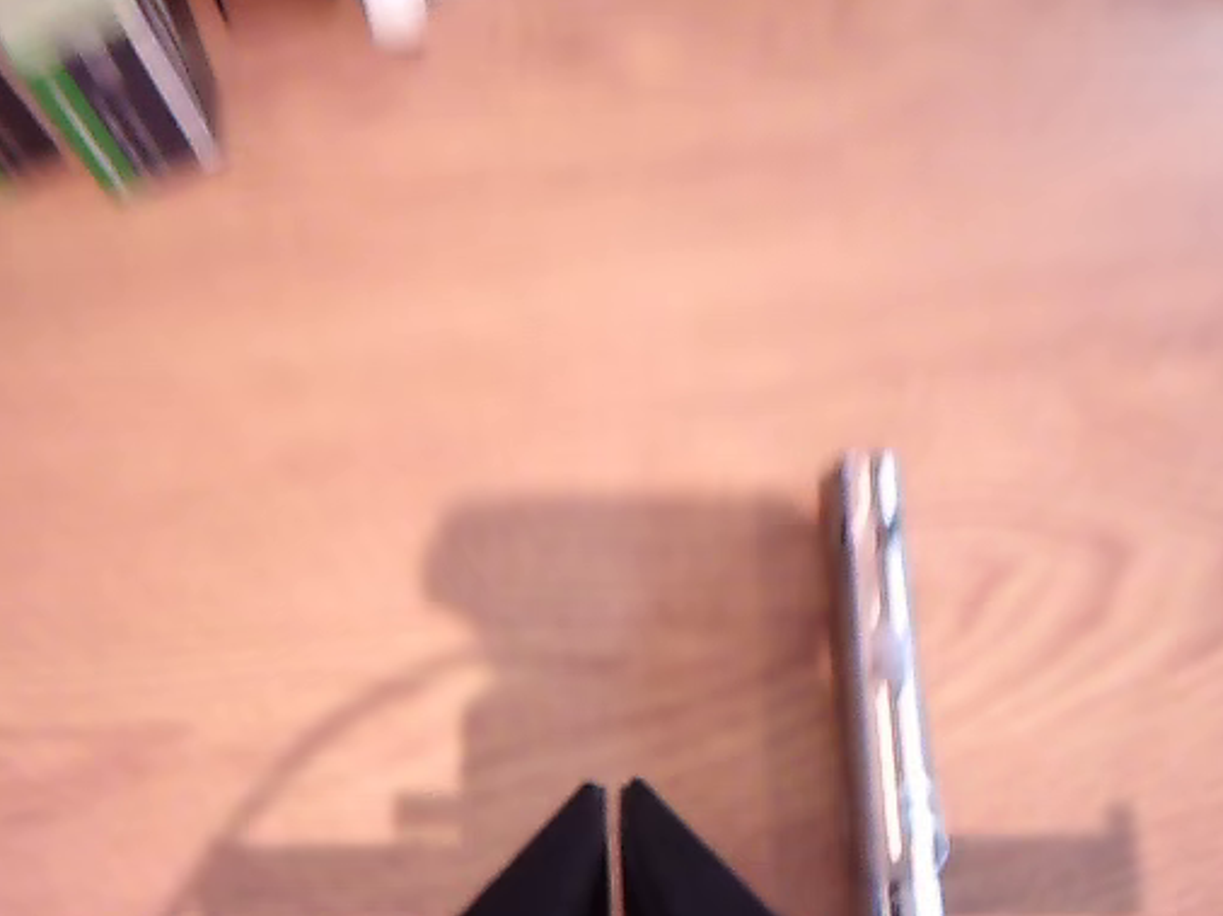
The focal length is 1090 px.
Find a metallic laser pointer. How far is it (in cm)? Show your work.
Pixel: (905, 847)
Endpoints: (845, 733), (924, 723)
Size in the image = sqrt((924 - 845)**2 + (733 - 723)**2) = 80 px
Physical size ~ 1.6 cm
Depth = focal length * physical size / size in the image = 1090 * 1.6 / 80 = 21.8 cm
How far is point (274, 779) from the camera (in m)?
0.24
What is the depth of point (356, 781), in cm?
23.8
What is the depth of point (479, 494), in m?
0.26
